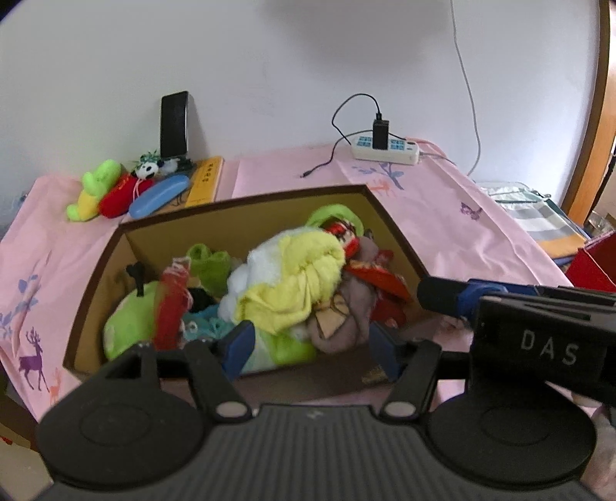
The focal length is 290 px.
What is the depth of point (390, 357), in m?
0.10
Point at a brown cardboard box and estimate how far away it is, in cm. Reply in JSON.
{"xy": [234, 227], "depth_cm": 34.1}
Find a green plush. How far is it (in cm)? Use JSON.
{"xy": [337, 211], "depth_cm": 33.1}
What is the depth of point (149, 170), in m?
0.56
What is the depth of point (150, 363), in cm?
7.7
